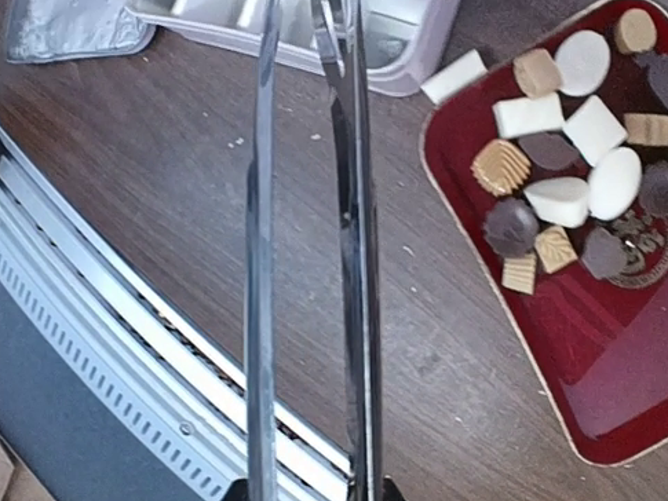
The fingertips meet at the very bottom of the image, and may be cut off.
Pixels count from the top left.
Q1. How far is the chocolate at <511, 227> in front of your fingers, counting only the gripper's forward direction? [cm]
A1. 14.7 centimetres.

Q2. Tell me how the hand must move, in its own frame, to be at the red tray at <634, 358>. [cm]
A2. 19.2 centimetres to the right, 6.3 centimetres down, 11.8 centimetres forward.

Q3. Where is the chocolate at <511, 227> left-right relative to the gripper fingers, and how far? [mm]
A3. 103 millimetres to the right.

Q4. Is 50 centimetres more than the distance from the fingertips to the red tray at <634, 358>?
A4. Yes.

